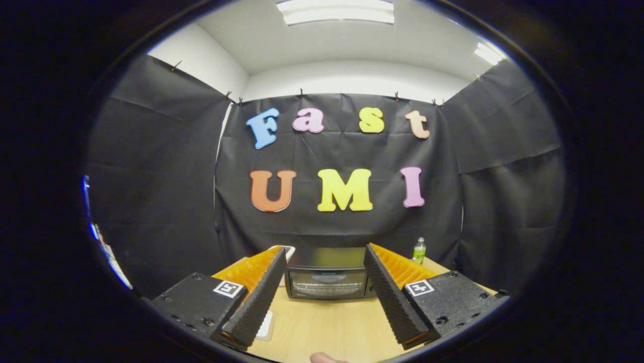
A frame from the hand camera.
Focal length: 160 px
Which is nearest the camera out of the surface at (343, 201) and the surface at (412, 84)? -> The surface at (343, 201).
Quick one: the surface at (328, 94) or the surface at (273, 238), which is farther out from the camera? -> The surface at (328, 94).
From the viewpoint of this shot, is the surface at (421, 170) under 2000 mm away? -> Yes.
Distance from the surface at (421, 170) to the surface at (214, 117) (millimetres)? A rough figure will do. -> 1751 mm.
